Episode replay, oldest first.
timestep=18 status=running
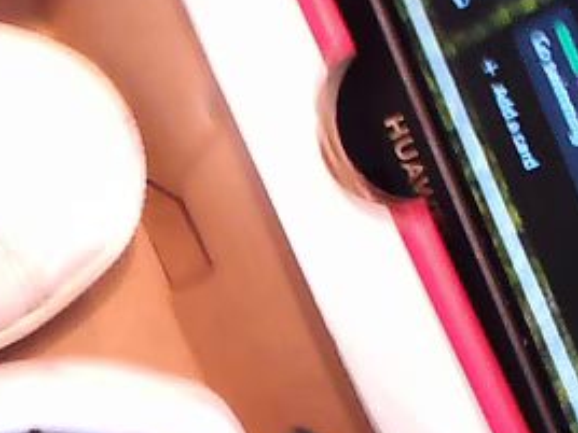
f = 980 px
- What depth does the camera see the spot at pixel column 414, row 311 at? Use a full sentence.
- Relative to the camera, the spot at pixel column 414, row 311 sits at a depth of 24.4 centimetres.
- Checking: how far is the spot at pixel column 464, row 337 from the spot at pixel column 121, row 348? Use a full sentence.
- A straight line from the spot at pixel column 464, row 337 to the spot at pixel column 121, row 348 would be 11.2 centimetres long.
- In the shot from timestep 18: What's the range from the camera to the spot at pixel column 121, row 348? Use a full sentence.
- The spot at pixel column 121, row 348 has a depth from the camera of 29.9 centimetres.
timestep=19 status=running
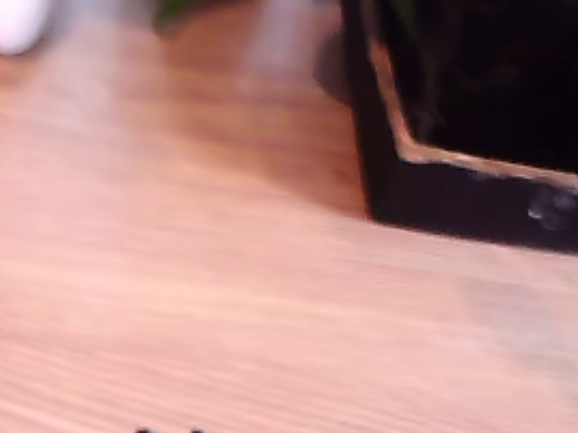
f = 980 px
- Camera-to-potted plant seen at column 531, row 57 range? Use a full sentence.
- Measured from the camera, the potted plant seen at column 531, row 57 is 40.0 centimetres away.
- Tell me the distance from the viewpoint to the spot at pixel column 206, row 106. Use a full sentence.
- Relative to the camera, the spot at pixel column 206, row 106 sits at a depth of 36.9 centimetres.
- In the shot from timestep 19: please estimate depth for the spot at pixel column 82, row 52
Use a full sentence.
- Along the camera's viewing axis, the spot at pixel column 82, row 52 is 36.9 centimetres out.
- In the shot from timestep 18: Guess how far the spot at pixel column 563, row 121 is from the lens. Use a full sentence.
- From the lens, the spot at pixel column 563, row 121 is about 22.2 centimetres away.
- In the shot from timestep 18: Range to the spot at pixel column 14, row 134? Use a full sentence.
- As far as I can tell, the spot at pixel column 14, row 134 is 26.1 centimetres from the camera.
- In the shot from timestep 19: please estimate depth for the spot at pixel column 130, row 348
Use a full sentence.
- The distance between the lens and the spot at pixel column 130, row 348 is 29.5 centimetres.
